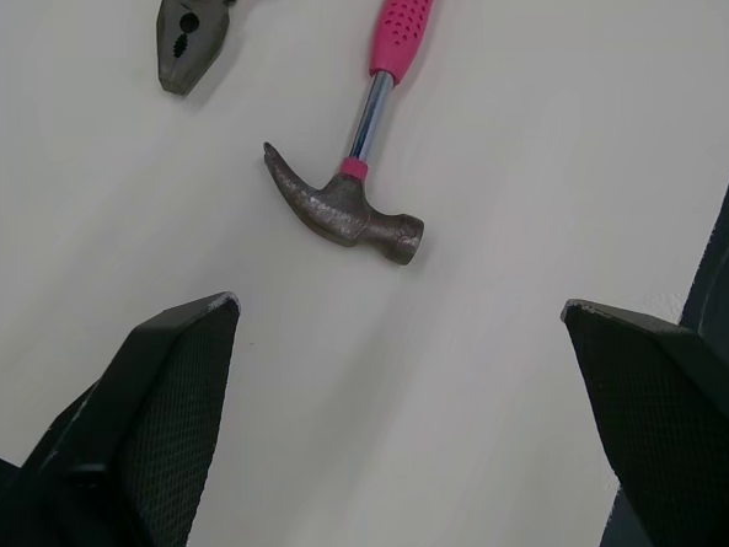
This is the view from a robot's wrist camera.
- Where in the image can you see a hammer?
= x=355, y=189
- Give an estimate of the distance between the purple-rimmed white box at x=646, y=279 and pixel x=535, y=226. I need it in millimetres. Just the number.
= not in view
